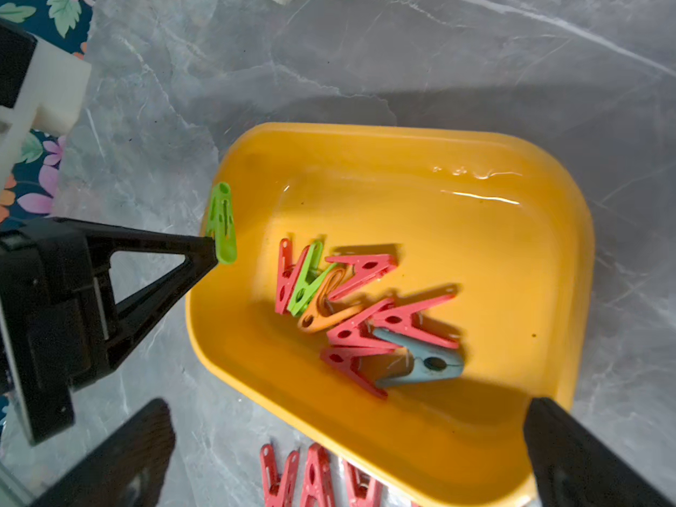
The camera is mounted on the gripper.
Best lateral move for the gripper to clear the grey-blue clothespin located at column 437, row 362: left.
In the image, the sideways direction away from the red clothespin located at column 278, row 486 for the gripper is right.
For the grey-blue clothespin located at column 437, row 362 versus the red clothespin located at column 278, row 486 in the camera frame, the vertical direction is up.
